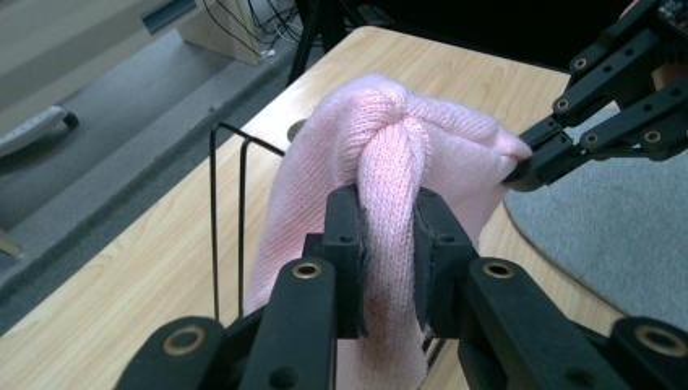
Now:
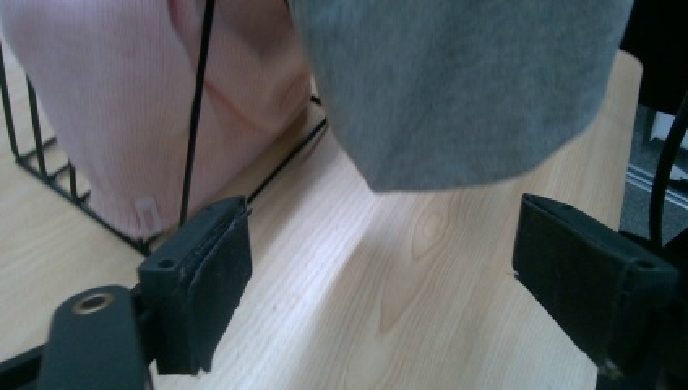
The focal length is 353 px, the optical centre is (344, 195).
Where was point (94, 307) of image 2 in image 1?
on the gripper
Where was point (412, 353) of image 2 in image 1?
out of view
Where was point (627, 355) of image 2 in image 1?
on the gripper
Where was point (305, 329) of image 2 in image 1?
out of view
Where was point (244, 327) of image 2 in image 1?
out of view
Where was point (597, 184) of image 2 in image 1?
out of view
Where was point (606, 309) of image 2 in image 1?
on the gripper
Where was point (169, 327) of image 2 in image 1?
on the gripper
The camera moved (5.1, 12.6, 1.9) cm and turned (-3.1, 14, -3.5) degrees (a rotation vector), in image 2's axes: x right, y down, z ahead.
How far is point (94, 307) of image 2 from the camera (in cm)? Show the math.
In image 1: it moves with the camera, so can't triangulate
Depth by eye: about 5.9 cm
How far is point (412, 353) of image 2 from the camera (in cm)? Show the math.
In image 1: out of view, so can't triangulate
Depth by eye: about 21.3 cm
